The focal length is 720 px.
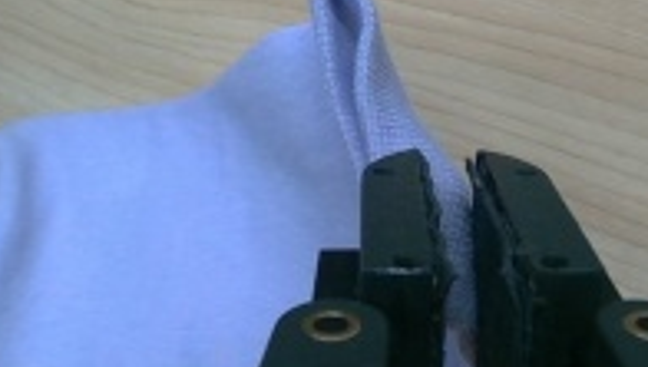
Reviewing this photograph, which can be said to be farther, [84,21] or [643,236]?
[84,21]

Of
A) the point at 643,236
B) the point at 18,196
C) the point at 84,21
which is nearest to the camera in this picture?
the point at 643,236

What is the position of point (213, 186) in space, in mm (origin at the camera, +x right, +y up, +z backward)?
(-25, -1, -172)

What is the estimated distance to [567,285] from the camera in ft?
0.246

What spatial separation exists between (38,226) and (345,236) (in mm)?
71

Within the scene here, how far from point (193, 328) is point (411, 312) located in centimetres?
8.4

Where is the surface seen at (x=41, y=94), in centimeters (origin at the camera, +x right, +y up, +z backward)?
(-7.6, 2.4, -20.0)

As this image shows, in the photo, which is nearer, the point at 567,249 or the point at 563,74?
the point at 567,249

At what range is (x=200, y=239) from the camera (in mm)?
165

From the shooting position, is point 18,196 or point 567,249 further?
point 18,196

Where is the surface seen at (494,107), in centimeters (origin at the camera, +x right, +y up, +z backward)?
(4.2, 1.9, -17.5)

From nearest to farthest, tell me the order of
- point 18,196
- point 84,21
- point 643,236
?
point 643,236 → point 18,196 → point 84,21

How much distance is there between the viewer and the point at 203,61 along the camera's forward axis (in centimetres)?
19.8

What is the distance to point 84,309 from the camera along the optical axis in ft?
0.521

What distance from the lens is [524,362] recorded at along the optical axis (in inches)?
3.01

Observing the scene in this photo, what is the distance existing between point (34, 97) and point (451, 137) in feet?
0.368

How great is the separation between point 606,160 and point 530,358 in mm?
99

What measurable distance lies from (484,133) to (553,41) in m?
0.035

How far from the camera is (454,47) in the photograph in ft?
0.615

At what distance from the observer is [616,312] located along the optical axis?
2.79 inches

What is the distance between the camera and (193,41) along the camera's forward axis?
0.202 metres

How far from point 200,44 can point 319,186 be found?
2.48 inches

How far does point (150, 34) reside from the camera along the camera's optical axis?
0.676ft
